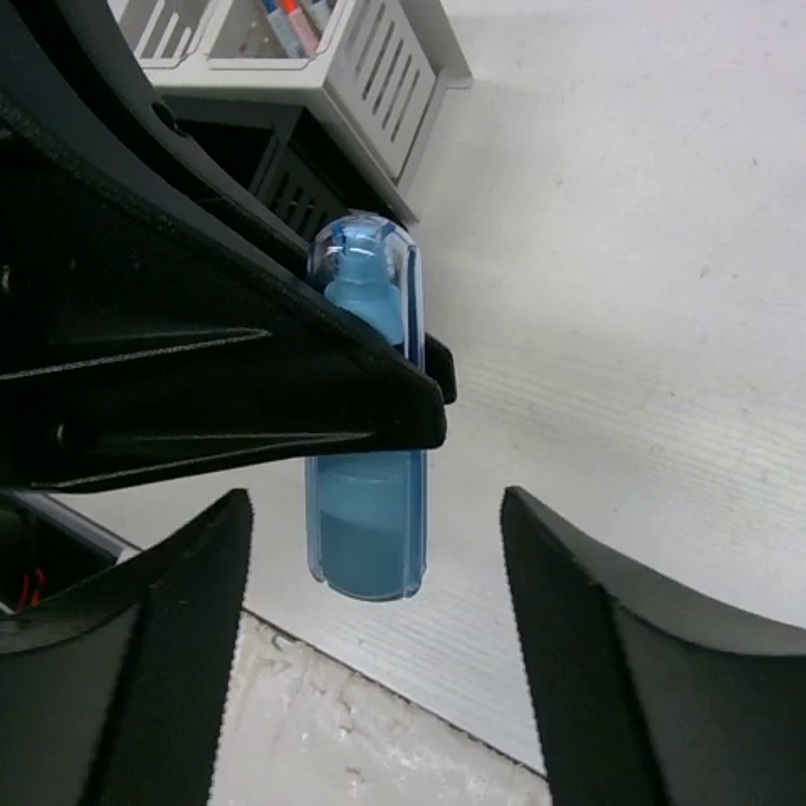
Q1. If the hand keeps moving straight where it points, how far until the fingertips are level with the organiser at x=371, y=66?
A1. 11.4 in.

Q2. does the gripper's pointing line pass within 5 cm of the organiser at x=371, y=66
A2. Yes.

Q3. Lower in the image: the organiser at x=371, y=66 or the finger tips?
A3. The finger tips.

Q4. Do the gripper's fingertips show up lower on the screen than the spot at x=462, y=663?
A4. No.

